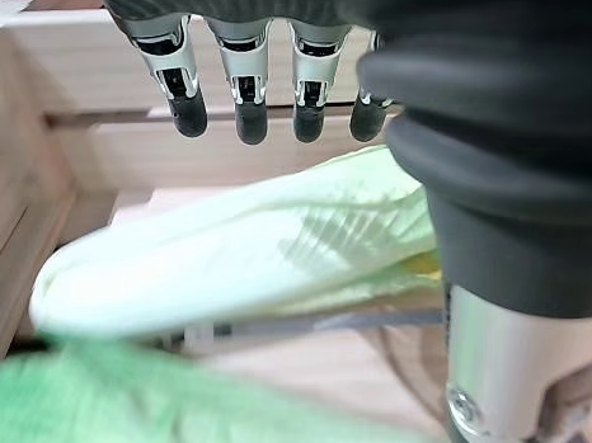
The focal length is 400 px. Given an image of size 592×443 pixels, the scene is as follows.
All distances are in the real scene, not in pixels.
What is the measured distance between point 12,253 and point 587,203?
0.36 metres

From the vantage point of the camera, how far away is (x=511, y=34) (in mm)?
48

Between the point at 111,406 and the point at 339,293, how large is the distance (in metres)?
0.14

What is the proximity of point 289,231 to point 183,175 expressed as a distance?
187 millimetres

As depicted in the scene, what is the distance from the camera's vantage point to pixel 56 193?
0.34m

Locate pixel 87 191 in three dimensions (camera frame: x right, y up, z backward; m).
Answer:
(-0.196, 0.028, -0.371)

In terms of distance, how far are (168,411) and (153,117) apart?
236 mm

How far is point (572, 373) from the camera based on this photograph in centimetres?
7.4

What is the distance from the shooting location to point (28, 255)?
0.992ft

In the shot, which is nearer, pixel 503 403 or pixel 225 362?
pixel 503 403

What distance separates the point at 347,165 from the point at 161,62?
151mm

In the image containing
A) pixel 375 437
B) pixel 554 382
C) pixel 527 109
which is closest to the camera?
pixel 527 109

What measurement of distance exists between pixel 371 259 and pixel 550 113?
0.19 metres

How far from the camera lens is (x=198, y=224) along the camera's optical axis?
0.780 ft

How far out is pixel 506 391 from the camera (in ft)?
0.26

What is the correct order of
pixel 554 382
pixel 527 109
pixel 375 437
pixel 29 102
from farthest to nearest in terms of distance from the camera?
pixel 29 102 > pixel 375 437 > pixel 554 382 > pixel 527 109

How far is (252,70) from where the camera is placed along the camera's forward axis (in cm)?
14.9

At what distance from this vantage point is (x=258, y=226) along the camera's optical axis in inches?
9.09

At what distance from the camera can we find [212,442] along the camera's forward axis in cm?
21.7

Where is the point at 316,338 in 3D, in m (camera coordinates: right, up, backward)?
(0.014, -0.078, -0.266)

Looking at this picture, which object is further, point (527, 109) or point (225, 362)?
point (225, 362)

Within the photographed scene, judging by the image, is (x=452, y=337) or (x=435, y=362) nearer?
(x=452, y=337)

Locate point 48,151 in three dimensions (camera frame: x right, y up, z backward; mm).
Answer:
(-206, 58, -328)
